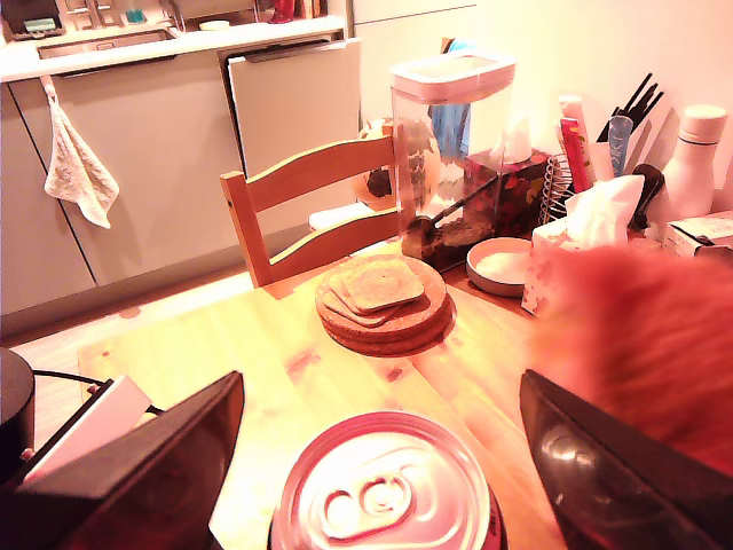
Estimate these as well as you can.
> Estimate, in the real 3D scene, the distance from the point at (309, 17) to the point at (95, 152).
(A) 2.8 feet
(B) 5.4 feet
A
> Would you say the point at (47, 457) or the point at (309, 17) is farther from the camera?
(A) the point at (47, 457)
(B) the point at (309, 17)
B
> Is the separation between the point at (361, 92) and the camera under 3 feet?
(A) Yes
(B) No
B
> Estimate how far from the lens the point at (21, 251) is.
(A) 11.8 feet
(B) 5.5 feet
B
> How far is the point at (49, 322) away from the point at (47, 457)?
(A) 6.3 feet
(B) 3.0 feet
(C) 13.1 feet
A
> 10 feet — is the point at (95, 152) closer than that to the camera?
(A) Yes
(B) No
A
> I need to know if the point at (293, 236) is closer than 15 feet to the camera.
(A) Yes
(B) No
A
